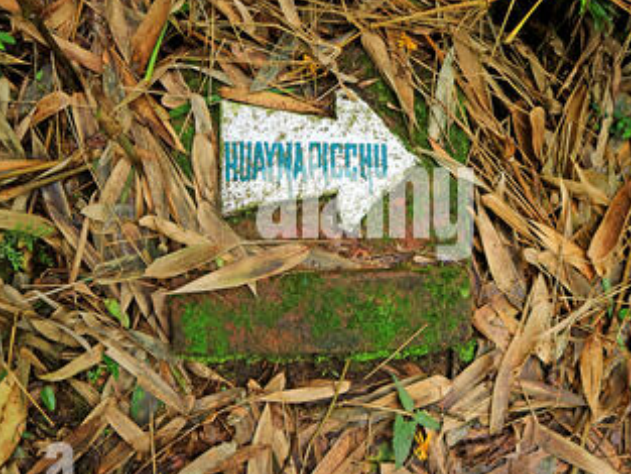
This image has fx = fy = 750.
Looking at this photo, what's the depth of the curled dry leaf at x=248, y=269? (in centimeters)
56.5

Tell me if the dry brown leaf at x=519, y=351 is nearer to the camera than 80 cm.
yes

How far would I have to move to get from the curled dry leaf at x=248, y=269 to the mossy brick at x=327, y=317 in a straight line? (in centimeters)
7.0

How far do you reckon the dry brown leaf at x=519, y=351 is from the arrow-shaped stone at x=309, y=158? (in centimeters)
22.6

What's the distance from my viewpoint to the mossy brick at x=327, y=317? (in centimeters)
57.3

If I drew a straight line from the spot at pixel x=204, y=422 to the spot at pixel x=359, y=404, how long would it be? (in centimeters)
12.1

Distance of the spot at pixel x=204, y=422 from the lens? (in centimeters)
57.9

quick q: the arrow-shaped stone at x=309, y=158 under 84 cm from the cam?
yes

